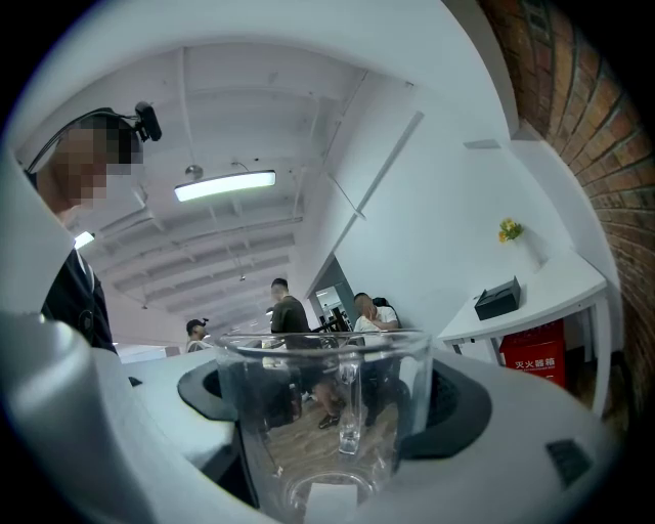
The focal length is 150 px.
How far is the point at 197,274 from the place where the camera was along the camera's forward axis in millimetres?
3949

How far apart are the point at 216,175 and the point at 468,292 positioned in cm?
298.0

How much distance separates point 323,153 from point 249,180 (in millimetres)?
1152

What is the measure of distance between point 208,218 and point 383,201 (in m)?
3.12

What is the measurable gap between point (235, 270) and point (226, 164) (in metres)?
3.86

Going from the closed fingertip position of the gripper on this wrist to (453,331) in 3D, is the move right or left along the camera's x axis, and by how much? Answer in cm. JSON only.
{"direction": "right", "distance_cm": 68.5}

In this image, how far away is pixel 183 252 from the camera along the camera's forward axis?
290.0 cm

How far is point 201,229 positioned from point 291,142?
2.35 m

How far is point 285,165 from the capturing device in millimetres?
2148

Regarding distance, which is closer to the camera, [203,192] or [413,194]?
[413,194]

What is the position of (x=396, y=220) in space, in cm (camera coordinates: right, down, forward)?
(68.2, -44.8, 142.4)

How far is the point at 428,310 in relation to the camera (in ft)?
4.38

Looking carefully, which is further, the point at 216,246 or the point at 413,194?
the point at 216,246

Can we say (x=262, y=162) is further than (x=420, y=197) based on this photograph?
Yes

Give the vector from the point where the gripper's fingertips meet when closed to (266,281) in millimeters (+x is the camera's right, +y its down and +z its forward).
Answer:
(-2312, 559, 5570)

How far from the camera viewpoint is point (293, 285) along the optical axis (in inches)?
233.80

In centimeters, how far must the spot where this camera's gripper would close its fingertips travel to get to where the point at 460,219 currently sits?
131.3

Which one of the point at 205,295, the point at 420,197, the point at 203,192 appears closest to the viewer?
the point at 420,197

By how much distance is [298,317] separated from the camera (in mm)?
1437

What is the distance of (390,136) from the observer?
1093 mm

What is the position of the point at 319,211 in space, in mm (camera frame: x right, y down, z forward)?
(-133, -952, 2613)

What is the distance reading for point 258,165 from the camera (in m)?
1.93

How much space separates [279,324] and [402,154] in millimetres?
1898

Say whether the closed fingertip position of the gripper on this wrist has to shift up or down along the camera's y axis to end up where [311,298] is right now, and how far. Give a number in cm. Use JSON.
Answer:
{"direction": "down", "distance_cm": 111.4}

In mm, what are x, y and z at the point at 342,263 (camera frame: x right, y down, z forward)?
(250, -40, 2586)

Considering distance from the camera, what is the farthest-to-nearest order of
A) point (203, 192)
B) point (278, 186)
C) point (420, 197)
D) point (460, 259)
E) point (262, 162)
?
point (278, 186)
point (262, 162)
point (203, 192)
point (420, 197)
point (460, 259)

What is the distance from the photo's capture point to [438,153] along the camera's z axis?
0.86 m
